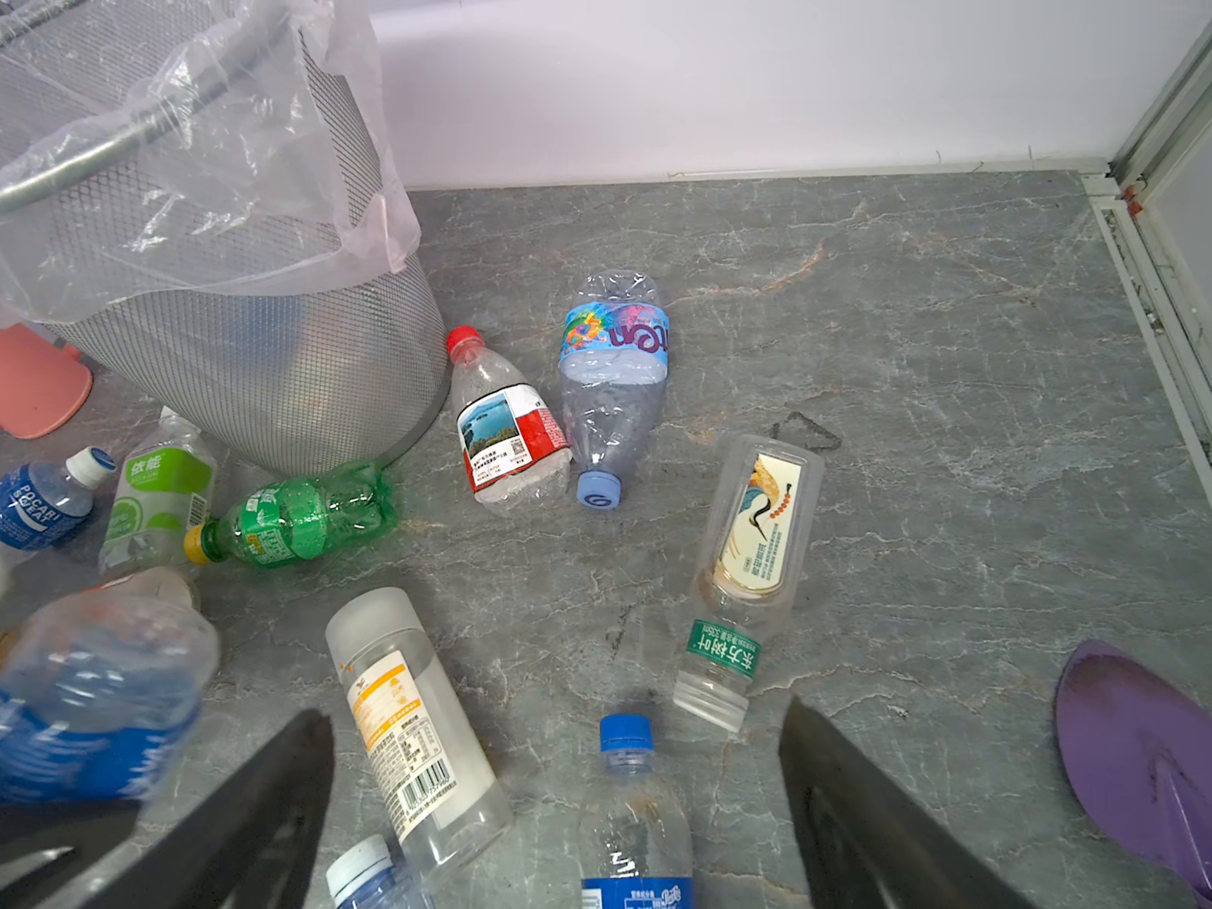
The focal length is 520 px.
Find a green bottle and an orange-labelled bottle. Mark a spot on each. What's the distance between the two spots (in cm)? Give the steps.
Green bottle: pixel (297, 519), depth ≈ 37.9 cm
Orange-labelled bottle: pixel (417, 733), depth ≈ 29.3 cm
Gap in the image plane ≈ 15.1 cm
Depth gap = 37.9 − 29.3 = 8.6 cm
Straight-line distance = √(gap in the image plane² + depth gap²) = √(15.1² + 8.6²) = 17.4 cm
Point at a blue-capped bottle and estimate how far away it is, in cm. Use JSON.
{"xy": [633, 806], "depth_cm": 27.1}
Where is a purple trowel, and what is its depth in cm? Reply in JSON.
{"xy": [1159, 773], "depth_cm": 25.8}
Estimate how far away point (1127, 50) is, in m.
0.407
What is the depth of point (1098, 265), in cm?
42.2
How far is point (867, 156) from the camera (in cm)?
53.0
